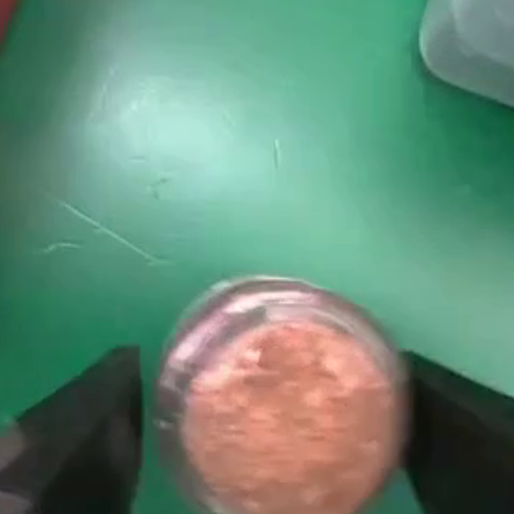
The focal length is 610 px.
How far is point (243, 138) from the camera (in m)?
0.15
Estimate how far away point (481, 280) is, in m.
0.15
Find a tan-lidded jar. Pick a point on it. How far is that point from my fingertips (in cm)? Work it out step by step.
Where the fingertips would meet: at (273, 373), depth ≈ 10.9 cm
Tan-lidded jar: at (282, 388), depth ≈ 9.7 cm
Ahead = object depth − fingertip depth = 9.7 − 10.9 = -1.2 cm
Right of the fingertips ≈ 0.0 cm
Down from the fingertips ≈ 0.0 cm
Distance = √(ahead² + right² + down²) = √((-1.2)² + 0.0² + 0.0²) = 1.2 cm
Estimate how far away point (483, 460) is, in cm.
7.5
